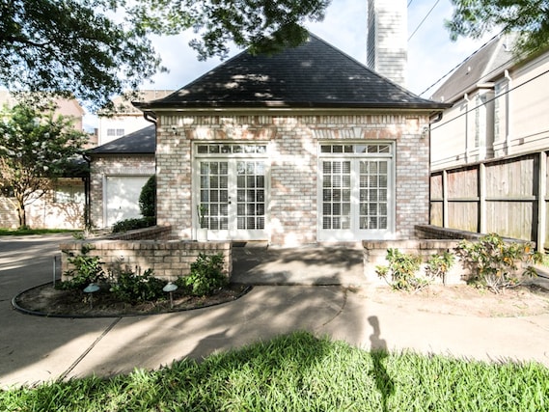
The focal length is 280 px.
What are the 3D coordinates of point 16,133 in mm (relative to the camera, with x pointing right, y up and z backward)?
(-10222, 2885, -11602)

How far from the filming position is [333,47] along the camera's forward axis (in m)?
8.45

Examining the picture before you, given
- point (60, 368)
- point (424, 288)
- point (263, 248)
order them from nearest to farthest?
point (60, 368) < point (424, 288) < point (263, 248)

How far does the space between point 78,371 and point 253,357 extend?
129cm

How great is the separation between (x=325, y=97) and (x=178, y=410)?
6.53 meters

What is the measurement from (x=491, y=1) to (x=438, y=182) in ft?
21.3

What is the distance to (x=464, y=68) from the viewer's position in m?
16.9

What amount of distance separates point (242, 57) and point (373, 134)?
4.55 meters

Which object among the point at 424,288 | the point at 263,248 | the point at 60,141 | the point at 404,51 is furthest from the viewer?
the point at 60,141

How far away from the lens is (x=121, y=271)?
3996 millimetres

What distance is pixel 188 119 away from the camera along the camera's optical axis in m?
6.73

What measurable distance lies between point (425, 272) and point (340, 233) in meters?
2.92

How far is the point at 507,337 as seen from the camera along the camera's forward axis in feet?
8.07

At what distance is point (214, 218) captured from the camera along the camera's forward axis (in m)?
7.00

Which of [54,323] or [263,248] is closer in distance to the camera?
[54,323]

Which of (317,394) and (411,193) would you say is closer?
(317,394)

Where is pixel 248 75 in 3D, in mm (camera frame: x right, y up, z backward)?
(-684, 3514, -7569)

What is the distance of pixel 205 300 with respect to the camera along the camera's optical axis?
138 inches

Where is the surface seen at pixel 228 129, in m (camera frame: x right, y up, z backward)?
(-1.08, 1.81, -6.68)

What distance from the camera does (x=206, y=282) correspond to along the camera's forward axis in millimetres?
3587

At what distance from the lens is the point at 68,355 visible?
2.38 m

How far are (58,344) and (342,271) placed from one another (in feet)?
12.0

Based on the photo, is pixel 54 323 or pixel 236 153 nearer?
pixel 54 323
